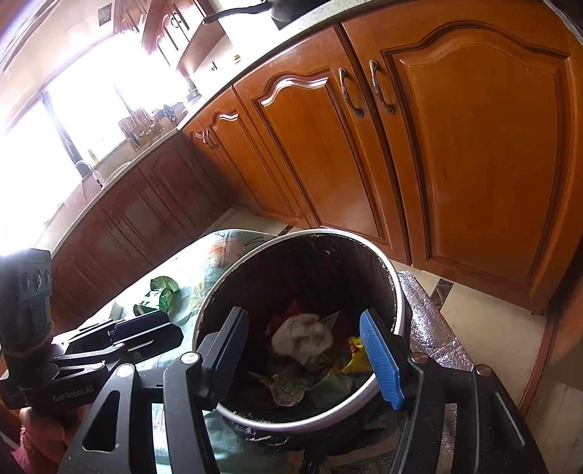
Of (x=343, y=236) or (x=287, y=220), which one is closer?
(x=343, y=236)

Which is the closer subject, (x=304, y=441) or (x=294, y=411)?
(x=304, y=441)

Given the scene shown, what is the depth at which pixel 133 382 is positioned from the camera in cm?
5.7

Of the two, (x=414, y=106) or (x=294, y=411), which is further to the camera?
(x=414, y=106)

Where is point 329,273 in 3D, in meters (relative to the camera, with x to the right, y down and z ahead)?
(0.043, 0.041, 0.266)

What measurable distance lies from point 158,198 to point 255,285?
1380mm

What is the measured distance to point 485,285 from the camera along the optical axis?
45.6 cm

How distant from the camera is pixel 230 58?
1.211m

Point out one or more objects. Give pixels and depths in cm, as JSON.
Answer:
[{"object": "wad", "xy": [303, 337], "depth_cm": 24.3}]

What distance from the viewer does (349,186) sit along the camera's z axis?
0.618 meters

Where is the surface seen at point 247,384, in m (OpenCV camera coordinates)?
(-0.046, 0.147, 0.201)

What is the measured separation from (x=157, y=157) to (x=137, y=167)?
14.6 cm

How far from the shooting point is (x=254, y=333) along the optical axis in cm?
26.3

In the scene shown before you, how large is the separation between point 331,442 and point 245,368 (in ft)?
0.409

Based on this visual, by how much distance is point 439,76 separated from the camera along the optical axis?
25.0 cm

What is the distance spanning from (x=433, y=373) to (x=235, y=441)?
185 millimetres

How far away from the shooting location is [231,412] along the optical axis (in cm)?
13.4

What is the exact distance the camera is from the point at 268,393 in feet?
0.646
